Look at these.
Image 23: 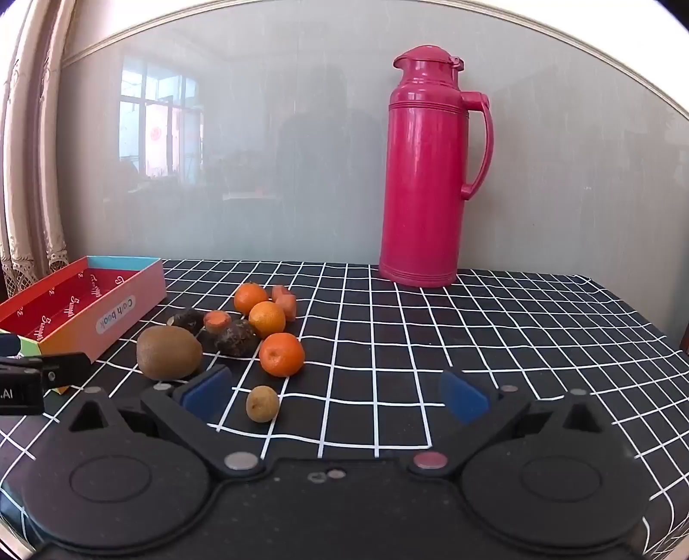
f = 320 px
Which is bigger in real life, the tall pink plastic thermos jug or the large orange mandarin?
the tall pink plastic thermos jug
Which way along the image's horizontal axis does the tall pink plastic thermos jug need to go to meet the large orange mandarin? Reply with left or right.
left
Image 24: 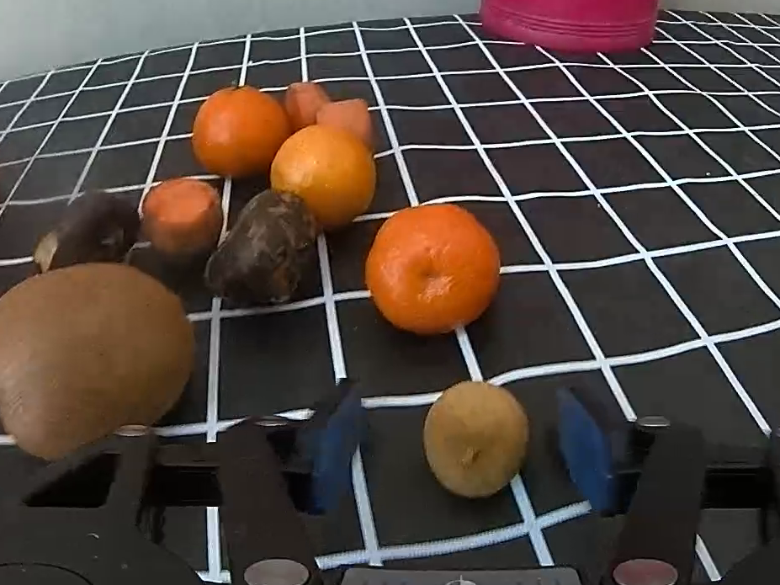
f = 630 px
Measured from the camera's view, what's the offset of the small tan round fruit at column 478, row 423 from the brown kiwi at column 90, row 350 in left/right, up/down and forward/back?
right 96 millimeters; down 16 millimeters; forward 9 millimeters
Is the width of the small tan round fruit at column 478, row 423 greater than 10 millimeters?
yes
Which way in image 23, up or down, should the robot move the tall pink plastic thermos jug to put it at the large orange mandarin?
down
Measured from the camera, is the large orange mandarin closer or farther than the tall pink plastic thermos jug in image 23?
closer
